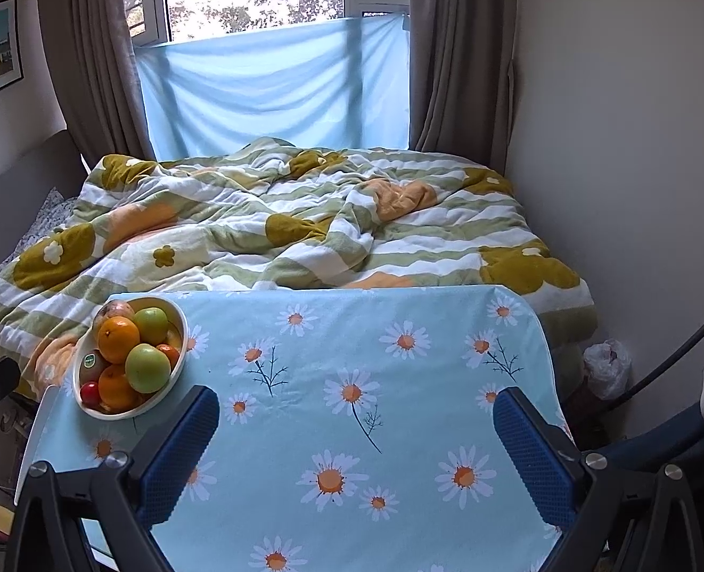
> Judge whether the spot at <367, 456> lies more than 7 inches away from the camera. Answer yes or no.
yes
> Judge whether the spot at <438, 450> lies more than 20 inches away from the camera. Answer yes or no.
no
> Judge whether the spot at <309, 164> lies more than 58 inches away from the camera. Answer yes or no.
no
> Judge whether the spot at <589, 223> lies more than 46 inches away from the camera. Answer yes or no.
no
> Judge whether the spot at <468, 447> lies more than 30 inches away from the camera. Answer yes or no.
no
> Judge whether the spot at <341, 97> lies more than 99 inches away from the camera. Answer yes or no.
no
